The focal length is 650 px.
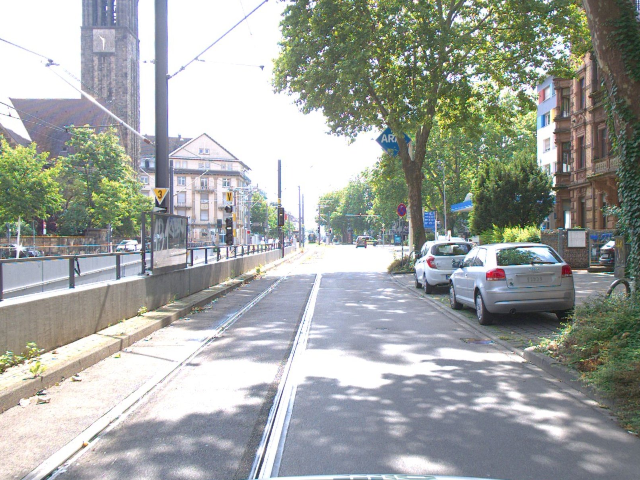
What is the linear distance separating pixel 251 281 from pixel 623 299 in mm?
16851

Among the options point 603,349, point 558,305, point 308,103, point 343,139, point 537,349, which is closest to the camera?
point 603,349

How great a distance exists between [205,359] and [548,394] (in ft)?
14.1

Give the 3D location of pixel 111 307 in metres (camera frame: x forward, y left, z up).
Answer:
(10.31, 3.27, -1.00)

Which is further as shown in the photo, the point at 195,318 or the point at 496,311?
the point at 195,318

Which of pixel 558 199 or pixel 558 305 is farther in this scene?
pixel 558 199

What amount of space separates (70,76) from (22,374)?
10195 millimetres

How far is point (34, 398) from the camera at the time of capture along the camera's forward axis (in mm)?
6322

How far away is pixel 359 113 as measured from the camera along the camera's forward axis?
3144 centimetres

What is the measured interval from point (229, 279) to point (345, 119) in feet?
42.1

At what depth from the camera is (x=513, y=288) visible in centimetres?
1119

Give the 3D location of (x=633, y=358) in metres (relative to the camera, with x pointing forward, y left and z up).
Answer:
(5.97, -2.95, -1.06)

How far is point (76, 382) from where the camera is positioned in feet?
23.5

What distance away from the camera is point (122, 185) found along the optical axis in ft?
242

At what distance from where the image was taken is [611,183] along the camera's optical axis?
3348 cm

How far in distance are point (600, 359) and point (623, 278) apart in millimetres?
2456

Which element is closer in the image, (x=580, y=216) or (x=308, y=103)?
(x=308, y=103)

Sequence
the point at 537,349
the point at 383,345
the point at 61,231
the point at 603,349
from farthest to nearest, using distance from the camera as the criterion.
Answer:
1. the point at 61,231
2. the point at 383,345
3. the point at 537,349
4. the point at 603,349

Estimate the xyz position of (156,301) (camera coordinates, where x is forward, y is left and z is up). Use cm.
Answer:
(1294, 323, -116)

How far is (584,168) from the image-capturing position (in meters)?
39.4

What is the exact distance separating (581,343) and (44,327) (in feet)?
20.8

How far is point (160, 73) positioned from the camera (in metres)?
14.2

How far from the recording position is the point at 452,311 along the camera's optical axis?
14.0m
